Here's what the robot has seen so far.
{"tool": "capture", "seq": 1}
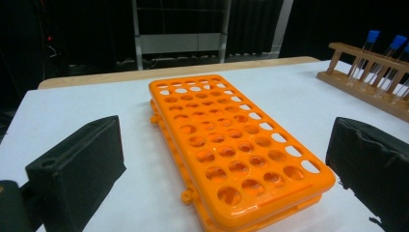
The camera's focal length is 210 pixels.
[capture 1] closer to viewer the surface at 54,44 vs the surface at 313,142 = the surface at 313,142
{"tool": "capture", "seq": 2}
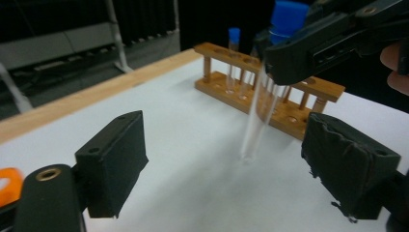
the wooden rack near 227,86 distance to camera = 392 mm
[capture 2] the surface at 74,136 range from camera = 314 mm
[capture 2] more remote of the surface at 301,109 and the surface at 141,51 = the surface at 141,51
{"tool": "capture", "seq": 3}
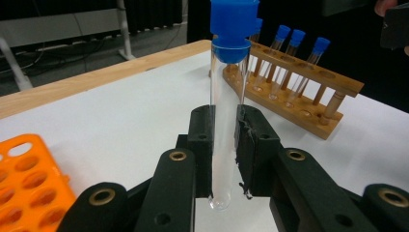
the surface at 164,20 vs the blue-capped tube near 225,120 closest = the blue-capped tube near 225,120
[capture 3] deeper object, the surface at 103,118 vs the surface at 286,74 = the surface at 286,74
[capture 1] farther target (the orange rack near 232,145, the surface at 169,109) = the surface at 169,109
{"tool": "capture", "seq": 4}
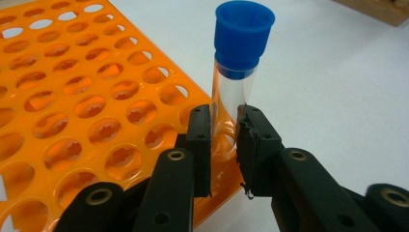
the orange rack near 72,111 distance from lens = 122 mm
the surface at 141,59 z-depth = 155 mm
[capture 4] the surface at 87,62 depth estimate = 149 mm
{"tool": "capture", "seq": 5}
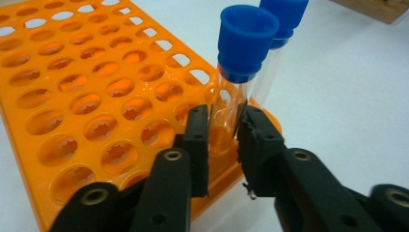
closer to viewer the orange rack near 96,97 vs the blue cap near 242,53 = the blue cap
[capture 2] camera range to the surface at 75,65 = 1869 mm
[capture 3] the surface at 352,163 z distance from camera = 280 mm
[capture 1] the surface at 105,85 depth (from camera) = 404 mm
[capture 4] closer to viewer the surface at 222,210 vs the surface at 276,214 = the surface at 276,214
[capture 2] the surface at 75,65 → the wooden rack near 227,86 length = 1945 mm
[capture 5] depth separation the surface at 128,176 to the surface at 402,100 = 110 mm
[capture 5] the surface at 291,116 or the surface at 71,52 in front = the surface at 71,52
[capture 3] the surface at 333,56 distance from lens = 825 mm
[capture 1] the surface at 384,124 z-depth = 363 mm
